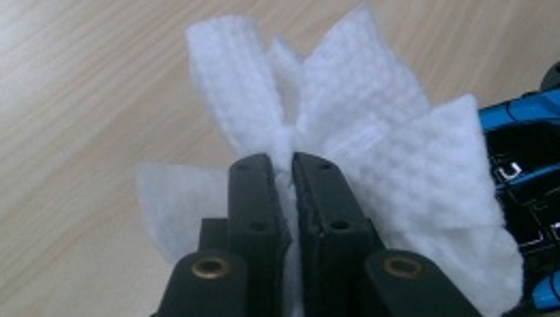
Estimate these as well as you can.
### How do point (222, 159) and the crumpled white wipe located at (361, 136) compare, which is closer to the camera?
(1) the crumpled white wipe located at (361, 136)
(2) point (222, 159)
(1)

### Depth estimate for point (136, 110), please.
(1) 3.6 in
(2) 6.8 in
(2)

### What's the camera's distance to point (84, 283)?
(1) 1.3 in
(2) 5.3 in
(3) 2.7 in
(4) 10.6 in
(2)

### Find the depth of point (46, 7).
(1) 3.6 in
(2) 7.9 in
(2)

